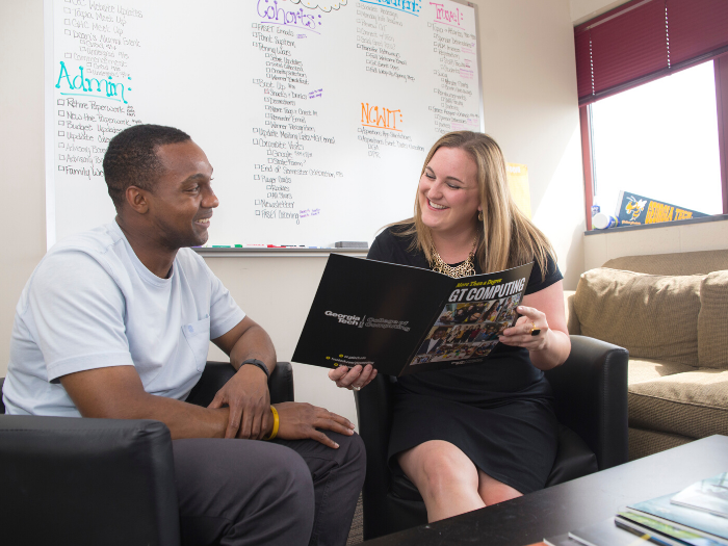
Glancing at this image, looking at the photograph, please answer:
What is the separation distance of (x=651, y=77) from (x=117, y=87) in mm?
2780

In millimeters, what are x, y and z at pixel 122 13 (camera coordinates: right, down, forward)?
(-872, -940, 1944)

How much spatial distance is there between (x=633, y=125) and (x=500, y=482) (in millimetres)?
2737

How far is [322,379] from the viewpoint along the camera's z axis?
233cm

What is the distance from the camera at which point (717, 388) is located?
5.21ft

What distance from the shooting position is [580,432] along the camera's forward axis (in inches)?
53.5

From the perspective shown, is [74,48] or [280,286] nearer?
[74,48]

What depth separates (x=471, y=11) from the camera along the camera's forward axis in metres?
2.89

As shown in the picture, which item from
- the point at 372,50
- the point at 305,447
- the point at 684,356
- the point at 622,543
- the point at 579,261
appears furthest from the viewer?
the point at 579,261

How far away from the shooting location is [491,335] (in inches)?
46.4

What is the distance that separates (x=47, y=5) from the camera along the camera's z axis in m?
1.84

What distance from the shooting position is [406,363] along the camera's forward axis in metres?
1.13

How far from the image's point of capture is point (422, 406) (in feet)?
4.11

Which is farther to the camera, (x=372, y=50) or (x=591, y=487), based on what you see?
(x=372, y=50)

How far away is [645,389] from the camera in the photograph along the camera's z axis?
174cm

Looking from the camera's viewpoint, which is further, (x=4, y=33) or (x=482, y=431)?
(x=4, y=33)

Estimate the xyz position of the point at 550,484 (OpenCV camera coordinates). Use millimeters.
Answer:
(419, 474, 1158)

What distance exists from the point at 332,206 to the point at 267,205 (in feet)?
1.00

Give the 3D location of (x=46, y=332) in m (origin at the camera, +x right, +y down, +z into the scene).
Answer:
(-0.55, 0.10, 0.94)

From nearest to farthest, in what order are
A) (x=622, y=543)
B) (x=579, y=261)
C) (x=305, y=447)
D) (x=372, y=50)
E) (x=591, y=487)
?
(x=622, y=543)
(x=591, y=487)
(x=305, y=447)
(x=372, y=50)
(x=579, y=261)

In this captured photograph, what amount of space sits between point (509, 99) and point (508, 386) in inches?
87.9

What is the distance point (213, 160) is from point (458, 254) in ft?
3.67

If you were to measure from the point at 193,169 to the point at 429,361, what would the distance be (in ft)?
2.23
